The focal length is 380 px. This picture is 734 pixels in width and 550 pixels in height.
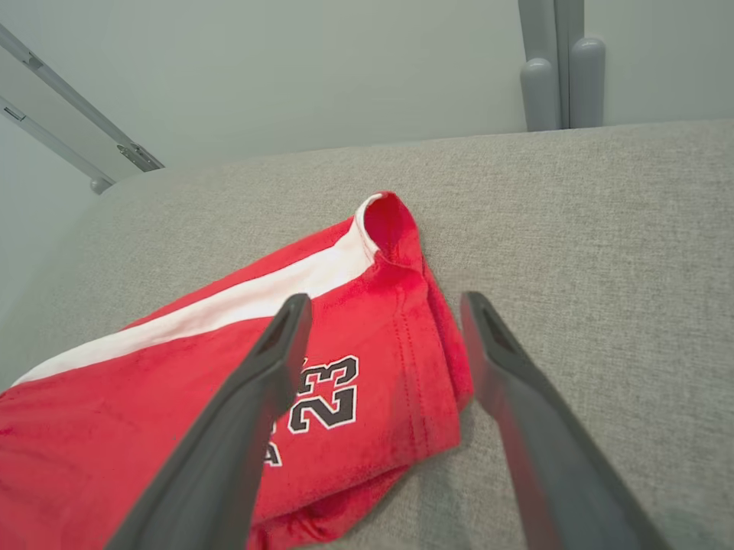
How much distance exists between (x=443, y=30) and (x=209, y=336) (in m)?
0.445

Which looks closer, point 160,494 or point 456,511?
point 160,494

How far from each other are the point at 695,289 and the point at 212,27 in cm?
67.1

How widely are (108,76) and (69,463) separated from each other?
81.9 cm

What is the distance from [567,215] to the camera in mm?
187

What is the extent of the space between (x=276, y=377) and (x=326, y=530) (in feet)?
0.337

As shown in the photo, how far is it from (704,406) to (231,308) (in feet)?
0.759

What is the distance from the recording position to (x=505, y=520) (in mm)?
131

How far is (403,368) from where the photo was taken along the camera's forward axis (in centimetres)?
15.7

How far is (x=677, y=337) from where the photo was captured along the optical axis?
137 millimetres

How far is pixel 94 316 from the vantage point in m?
0.330

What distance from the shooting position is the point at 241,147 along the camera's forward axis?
0.801 meters

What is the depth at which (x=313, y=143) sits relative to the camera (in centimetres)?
70.5

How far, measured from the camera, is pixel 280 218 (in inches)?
11.33

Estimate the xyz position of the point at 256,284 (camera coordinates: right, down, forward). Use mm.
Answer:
(-69, 6, 235)

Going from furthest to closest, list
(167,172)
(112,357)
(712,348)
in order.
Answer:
(167,172), (112,357), (712,348)

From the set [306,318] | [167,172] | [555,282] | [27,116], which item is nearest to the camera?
[306,318]

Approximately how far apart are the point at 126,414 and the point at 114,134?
934 mm

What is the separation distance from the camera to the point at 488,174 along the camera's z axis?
22.7 centimetres

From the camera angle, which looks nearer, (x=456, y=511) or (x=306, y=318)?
(x=306, y=318)

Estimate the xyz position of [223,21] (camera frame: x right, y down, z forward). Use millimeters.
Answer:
(-212, -374, 543)

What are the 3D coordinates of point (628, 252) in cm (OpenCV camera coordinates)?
(11.5, -1.0, 16.3)

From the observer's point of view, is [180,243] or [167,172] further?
[167,172]
